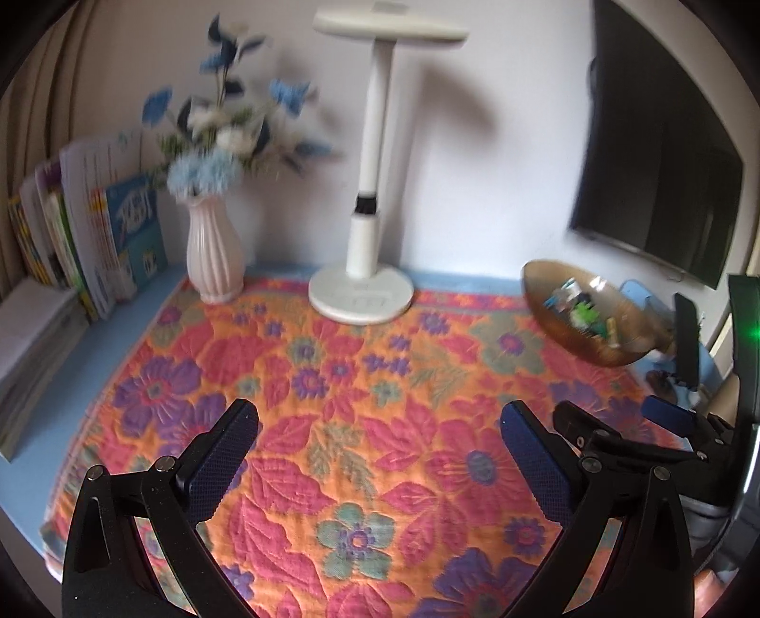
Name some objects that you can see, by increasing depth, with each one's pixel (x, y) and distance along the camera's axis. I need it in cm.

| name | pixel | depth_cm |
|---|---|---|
| floral tablecloth | [380, 479] | 21.1 |
| blue artificial flower | [183, 173] | 26.6 |
| blue artificial flower | [219, 169] | 27.9 |
| blue artificial flower | [292, 98] | 28.1 |
| brown bowl | [575, 335] | 30.2 |
| white ribbed vase | [215, 260] | 34.8 |
| blue artificial flower | [305, 148] | 38.3 |
| white desk lamp | [362, 291] | 42.0 |

